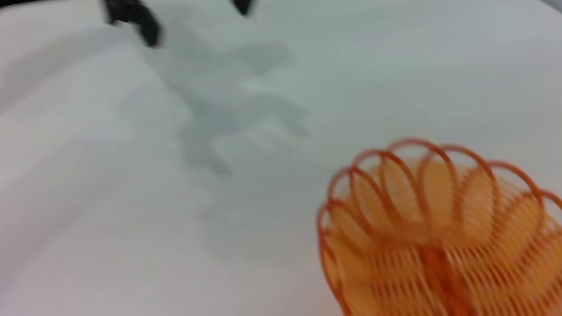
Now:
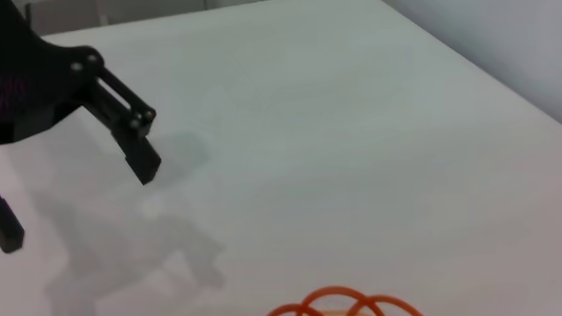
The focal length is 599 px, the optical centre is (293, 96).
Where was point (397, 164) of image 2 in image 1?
[469, 80]
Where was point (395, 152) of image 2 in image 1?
[468, 71]
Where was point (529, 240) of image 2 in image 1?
out of view
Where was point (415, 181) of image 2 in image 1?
[485, 92]
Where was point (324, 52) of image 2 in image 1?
out of view
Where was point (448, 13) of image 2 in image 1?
out of view
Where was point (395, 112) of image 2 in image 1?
[470, 41]
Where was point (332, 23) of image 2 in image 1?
out of view
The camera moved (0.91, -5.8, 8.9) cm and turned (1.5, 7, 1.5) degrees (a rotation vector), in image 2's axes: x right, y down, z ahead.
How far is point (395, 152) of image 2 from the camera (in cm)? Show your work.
Match in image 1: (468, 71)
Lens distortion: small
With the camera's turn undone = (468, 71) rotated by (-1.5, -7, -1.5) degrees = (390, 84)
Shift in y = 84 - 152 = -68 px
Pixels from centre = 84 - 96 = -12 px
Depth = (focal length * move down - pixels from centre * move ahead) / shift = (599 * (-5.8) - (-12) * 8.9) / (-68) = (-3474.2 - (-106.8)) / (-68) = -3367.4 / (-68) = 49.5 cm
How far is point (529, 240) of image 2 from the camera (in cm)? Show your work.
Match in image 1: out of view, so can't triangulate
Depth by eye ≈ 41.8 cm
